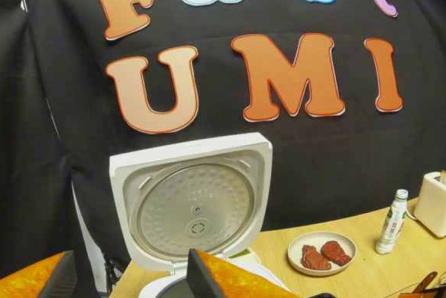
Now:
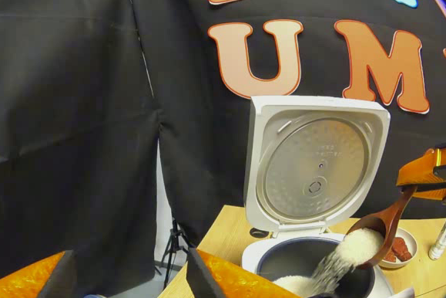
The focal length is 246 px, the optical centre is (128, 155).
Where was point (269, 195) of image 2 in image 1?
[151, 242]
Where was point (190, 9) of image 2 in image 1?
[89, 47]
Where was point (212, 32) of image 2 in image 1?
[109, 69]
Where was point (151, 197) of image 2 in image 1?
[76, 237]
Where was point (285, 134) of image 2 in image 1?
[148, 189]
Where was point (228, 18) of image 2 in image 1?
[124, 53]
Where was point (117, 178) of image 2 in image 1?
[34, 226]
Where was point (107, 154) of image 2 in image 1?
[19, 205]
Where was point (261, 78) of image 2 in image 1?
[160, 111]
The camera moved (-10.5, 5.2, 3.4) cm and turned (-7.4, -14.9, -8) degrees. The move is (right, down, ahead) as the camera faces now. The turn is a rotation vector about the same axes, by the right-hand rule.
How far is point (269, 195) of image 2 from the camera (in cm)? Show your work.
Same point in image 1: (151, 242)
Lens distortion: too large to triangulate
Estimated depth ≈ 33.0 cm
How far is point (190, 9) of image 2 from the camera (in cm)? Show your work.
Same point in image 1: (89, 47)
Lens distortion: too large to triangulate
Estimated depth ≈ 78.0 cm
